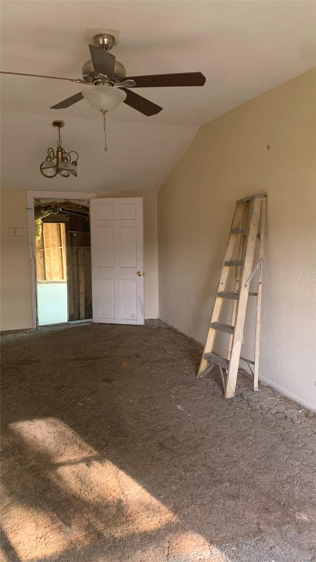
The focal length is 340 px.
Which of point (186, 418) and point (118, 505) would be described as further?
point (186, 418)

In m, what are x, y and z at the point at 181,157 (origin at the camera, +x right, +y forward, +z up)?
(0.34, 4.78, 1.72)

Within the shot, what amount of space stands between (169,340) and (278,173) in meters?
2.64

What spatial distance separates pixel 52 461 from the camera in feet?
6.97

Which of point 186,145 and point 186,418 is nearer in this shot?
point 186,418

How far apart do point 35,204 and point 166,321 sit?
2.84 metres

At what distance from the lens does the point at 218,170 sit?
381 centimetres

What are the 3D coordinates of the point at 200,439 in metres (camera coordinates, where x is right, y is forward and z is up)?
(0.29, 2.32, -1.08)

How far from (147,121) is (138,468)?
11.6ft

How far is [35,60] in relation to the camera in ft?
8.08

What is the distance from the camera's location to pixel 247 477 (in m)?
1.94

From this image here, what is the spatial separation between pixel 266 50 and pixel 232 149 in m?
1.23

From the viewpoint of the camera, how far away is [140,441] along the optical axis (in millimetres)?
2314

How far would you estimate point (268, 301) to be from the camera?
3.06 metres

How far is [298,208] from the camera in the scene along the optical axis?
2703mm

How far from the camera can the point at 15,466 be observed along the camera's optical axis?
2068 millimetres

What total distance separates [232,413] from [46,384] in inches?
68.9

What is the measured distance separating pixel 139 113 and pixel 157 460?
3.25 metres

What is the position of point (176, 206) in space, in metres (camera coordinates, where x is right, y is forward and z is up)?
(0.27, 4.98, 1.08)

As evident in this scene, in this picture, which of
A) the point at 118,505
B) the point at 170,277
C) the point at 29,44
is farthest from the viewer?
the point at 170,277

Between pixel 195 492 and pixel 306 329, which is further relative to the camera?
pixel 306 329

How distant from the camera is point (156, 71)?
2688 millimetres

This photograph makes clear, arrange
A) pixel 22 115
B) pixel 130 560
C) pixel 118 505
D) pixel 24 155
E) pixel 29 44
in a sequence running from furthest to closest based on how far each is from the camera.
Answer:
pixel 24 155 > pixel 22 115 > pixel 29 44 > pixel 118 505 > pixel 130 560
